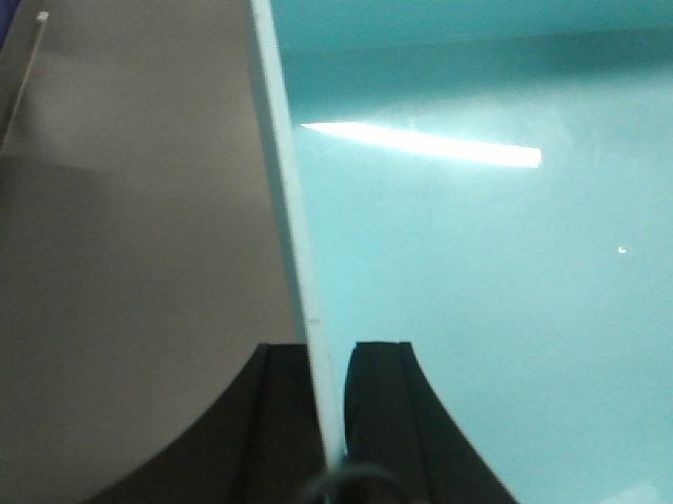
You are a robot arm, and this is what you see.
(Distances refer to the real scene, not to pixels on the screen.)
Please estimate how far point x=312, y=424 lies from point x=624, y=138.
25.5 cm.

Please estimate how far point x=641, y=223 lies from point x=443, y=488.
22.7 cm.

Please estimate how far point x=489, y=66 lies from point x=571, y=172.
6.3 cm.

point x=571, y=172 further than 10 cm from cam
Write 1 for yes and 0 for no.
1

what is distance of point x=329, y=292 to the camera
19.8 cm.

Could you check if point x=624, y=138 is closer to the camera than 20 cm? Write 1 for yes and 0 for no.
0

